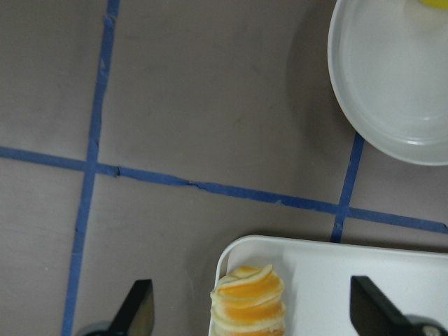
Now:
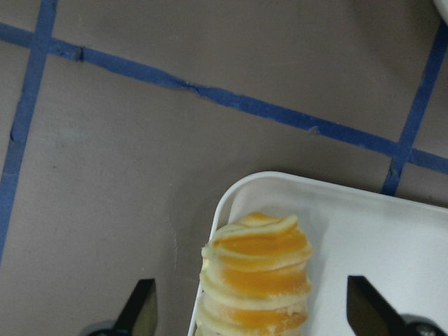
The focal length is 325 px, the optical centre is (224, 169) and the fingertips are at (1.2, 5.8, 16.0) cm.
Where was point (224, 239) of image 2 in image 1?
[223, 287]
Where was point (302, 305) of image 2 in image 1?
[280, 324]
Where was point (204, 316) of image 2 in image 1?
out of view
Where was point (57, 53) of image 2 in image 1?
[101, 172]
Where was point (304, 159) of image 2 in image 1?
[275, 223]
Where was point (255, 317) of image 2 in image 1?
out of view
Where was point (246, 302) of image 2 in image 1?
[241, 328]
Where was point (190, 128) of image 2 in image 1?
[195, 211]
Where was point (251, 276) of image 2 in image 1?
[243, 310]
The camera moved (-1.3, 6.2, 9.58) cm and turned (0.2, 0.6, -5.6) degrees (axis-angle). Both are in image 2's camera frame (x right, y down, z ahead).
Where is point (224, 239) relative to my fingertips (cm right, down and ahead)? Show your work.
Match in image 1: (223, 287)
Lens distortion: small
Corrected for the turn = (223, 287) rotated by (-0.2, -0.6, 5.6) degrees = (208, 287)
Disparity in y = 287 - 239 = 48 px
Pixels from centre = 287 - 169 = 118 px
Depth = (focal length * move down - pixels from centre * move ahead) / disparity = (325 * 6.2 - 118 * 9.58) / 48 = (2015 - 1130.44) / 48 = 884.56 / 48 = 18.4 cm
Right of the camera = (x - centre x) * depth / focal length = (224 - 224) * 18.4 / 325 = 0.0 cm
Down from the camera = (y - centre y) * depth / focal length = (239 - 169) * 18.4 / 325 = 4.0 cm
Offset = (right, down, depth) - fingertips = (0.0, 4.0, 18.4) - (1.2, 5.8, 16.0) = (-1.2, -1.8, 2.4) cm
If I closed now, would that point be between the fingertips? no
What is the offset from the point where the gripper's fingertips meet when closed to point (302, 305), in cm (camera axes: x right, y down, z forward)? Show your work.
Match in image 1: (280, 324)
Lens distortion: small
Corrected for the turn = (280, 324) rotated by (-0.2, -0.6, 5.6) degrees = (261, 330)
Disparity in x = 261 - 302 = -41 px
Pixels from centre = 261 - 224 = 37 px
Depth = (focal length * move right - pixels from centre * move ahead) / disparity = (325 * (-1.3) - 37 * 9.58) / (-41) = (-422.5 - 354.46) / (-41) = -776.96 / (-41) = 19.0 cm
Right of the camera = (x - centre x) * depth / focal length = (302 - 224) * 19.0 / 325 = 4.6 cm
Down from the camera = (y - centre y) * depth / focal length = (305 - 169) * 19.0 / 325 = 8.0 cm
Offset = (right, down, depth) - fingertips = (4.6, 8.0, 19.0) - (1.2, 5.8, 16.0) = (3.4, 2.2, 3.0) cm
If I closed now, would that point be between the fingertips? no
